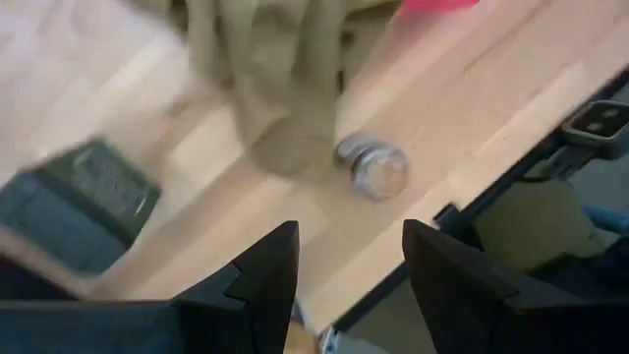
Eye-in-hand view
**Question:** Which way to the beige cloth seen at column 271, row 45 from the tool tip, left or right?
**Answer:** Left

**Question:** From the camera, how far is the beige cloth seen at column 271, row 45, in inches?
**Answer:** Roughly 6 inches

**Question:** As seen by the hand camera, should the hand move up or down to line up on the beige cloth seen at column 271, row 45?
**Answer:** Up

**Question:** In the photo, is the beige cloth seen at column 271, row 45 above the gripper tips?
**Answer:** Yes

